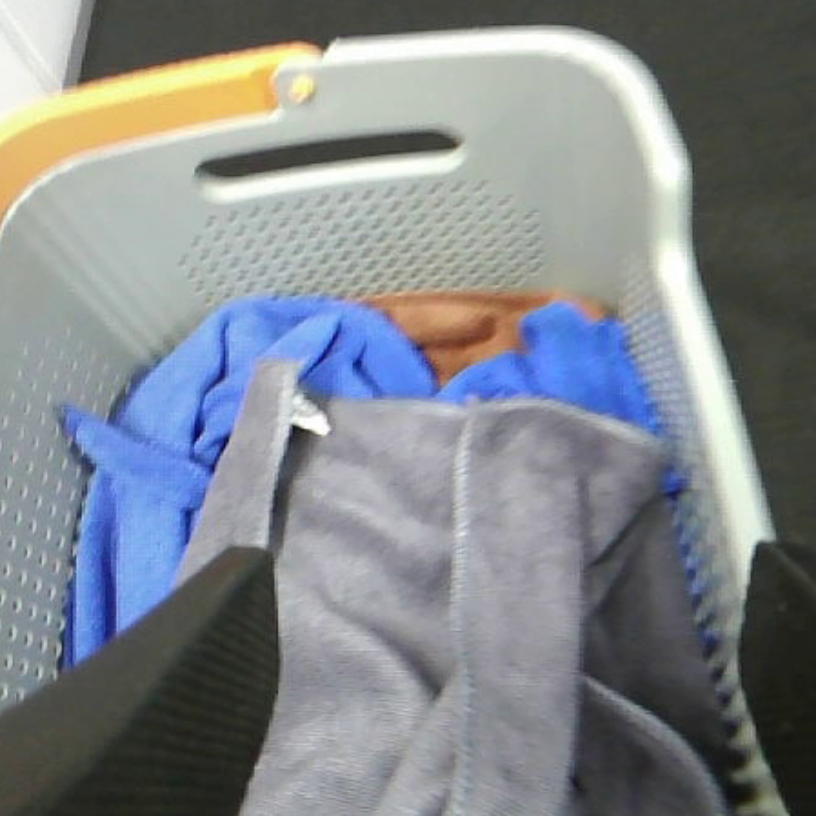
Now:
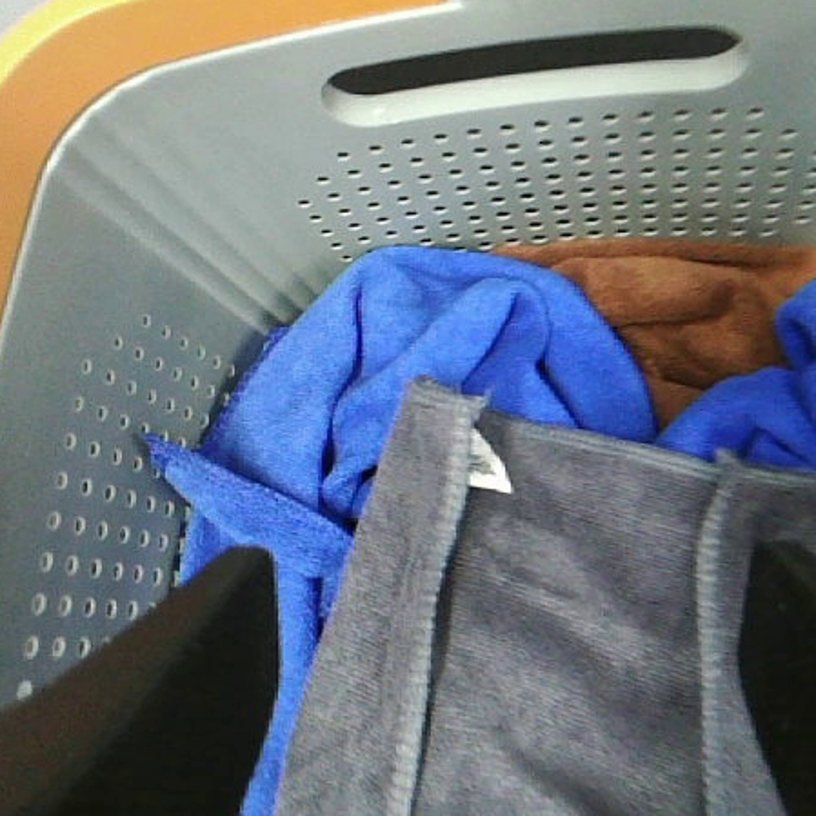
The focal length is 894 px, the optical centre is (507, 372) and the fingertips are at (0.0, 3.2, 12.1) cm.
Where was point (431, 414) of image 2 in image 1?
[268, 375]
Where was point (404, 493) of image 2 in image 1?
[251, 439]
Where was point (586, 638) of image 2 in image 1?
[380, 529]
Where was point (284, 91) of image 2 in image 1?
[167, 174]
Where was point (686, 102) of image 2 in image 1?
[436, 180]
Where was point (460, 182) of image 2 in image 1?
[295, 248]
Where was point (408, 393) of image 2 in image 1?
[254, 372]
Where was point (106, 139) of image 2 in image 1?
[46, 202]
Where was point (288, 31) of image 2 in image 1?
[169, 132]
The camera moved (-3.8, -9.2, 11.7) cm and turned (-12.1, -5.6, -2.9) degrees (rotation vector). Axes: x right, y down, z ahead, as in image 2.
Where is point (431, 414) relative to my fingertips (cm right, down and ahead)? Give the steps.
Match in image 1: (268, 375)
Lens distortion: small
With the camera's turn undone = (268, 375) rotated by (12.1, 5.6, 2.9) degrees = (360, 175)
Shift in y = 175 - 414 = -239 px
Pixels from centre = 175 - 372 = -197 px
Depth = (focal length * move down - pixels from centre * move ahead) / shift = (894 * (-9.2) - (-197) * 11.7) / (-239) = (-8224.8 - (-2304.9)) / (-239) = -5919.9 / (-239) = 24.8 cm
Right of the camera = (x - centre x) * depth / focal length = (431 - 507) * 24.8 / 894 = -2.1 cm
Down from the camera = (y - centre y) * depth / focal length = (414 - 372) * 24.8 / 894 = 1.2 cm
Offset = (right, down, depth) - fingertips = (-2.1, 1.2, 24.8) - (0.0, 3.2, 12.1) = (-2.1, -2.0, 12.7) cm
If I closed now, would that point be between the fingertips? no
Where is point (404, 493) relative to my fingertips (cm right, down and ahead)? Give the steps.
Match in image 1: (251, 439)
Lens distortion: small
With the camera's turn undone = (251, 439) rotated by (12.1, 5.6, 2.9) degrees = (344, 239)
Shift in y = 239 - 493 = -254 px
Pixels from centre = 239 - 372 = -133 px
Depth = (focal length * move down - pixels from centre * move ahead) / shift = (894 * (-9.2) - (-133) * 11.7) / (-254) = (-8224.8 - (-1556.1)) / (-254) = -6668.7 / (-254) = 26.3 cm
Right of the camera = (x - centre x) * depth / focal length = (404 - 507) * 26.3 / 894 = -3.0 cm
Down from the camera = (y - centre y) * depth / focal length = (493 - 372) * 26.3 / 894 = 3.6 cm
Offset = (right, down, depth) - fingertips = (-3.0, 3.6, 26.3) - (0.0, 3.2, 12.1) = (-3.0, 0.4, 14.2) cm
If I closed now, would that point be between the fingertips? no
